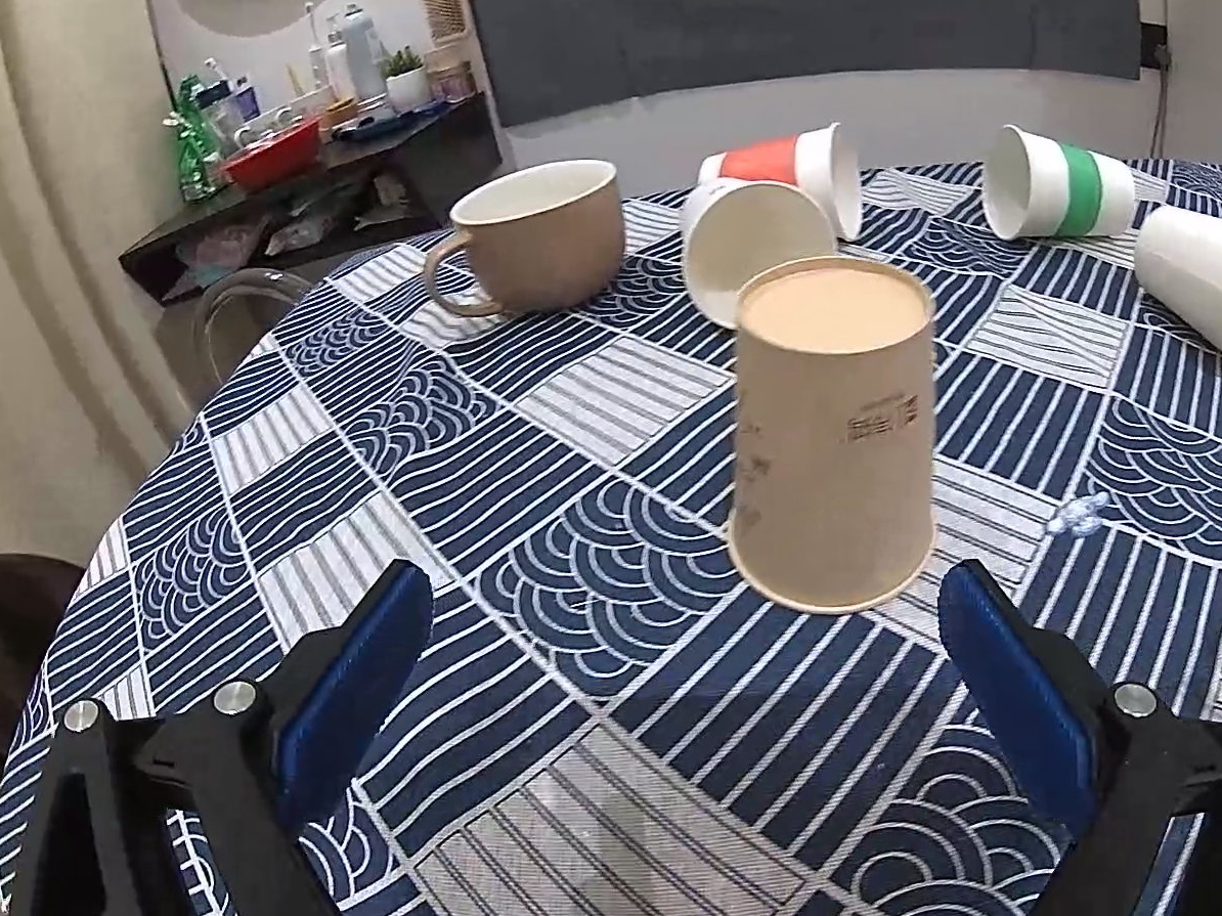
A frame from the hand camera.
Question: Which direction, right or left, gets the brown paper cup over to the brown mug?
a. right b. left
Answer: b. left

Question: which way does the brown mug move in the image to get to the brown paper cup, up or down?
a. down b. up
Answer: a. down

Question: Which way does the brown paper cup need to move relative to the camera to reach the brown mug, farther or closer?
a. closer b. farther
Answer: b. farther

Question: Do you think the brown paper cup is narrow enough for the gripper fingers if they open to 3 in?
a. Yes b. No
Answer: a. Yes

